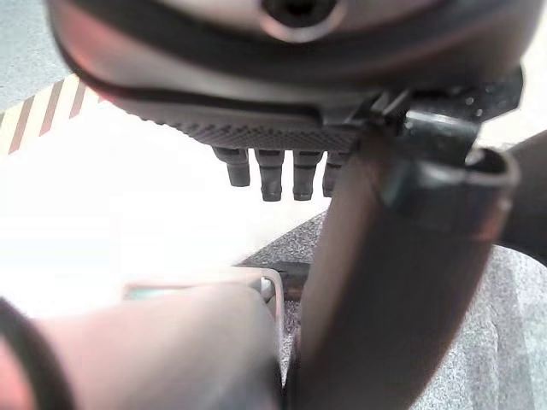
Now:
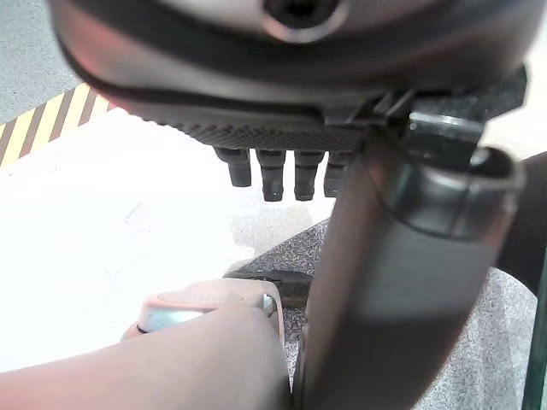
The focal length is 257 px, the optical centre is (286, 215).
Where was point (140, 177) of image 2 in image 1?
[135, 169]
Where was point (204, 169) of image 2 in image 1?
[202, 159]
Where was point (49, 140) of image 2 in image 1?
[40, 134]
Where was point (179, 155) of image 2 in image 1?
[176, 145]
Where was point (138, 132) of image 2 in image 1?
[131, 123]
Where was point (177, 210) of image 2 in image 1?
[175, 203]
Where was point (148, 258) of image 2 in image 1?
[147, 253]
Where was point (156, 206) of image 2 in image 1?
[154, 199]
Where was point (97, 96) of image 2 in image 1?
[88, 88]
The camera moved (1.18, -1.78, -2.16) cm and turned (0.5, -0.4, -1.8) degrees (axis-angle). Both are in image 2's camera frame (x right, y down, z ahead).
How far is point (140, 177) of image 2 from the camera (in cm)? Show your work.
Match in image 1: (135, 169)
Lens distortion: small
Without the rotation = (135, 169) rotated by (-0.5, 0.4, 1.8) degrees = (139, 167)
Disparity in y = 167 - 177 = -10 px
Pixels from centre = 167 - 215 = -48 px
Depth = (focal length · move down - pixels from centre · move ahead) / disparity = (257 · (-1.78) - (-48) · (-2.16)) / (-10) = (-457.46 - 103.68) / (-10) = -561.14 / (-10) = 56.1 cm
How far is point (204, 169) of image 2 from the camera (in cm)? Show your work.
Match in image 1: (202, 159)
Lens distortion: small
Without the rotation = (202, 159) rotated by (-0.5, 0.4, 1.8) degrees = (206, 159)
Disparity in y = 159 - 169 = -10 px
Pixels from centre = 159 - 215 = -56 px
Depth = (focal length · move down - pixels from centre · move ahead) / disparity = (257 · (-1.78) - (-56) · (-2.16)) / (-10) = (-457.46 - 120.96) / (-10) = -578.42 / (-10) = 57.8 cm
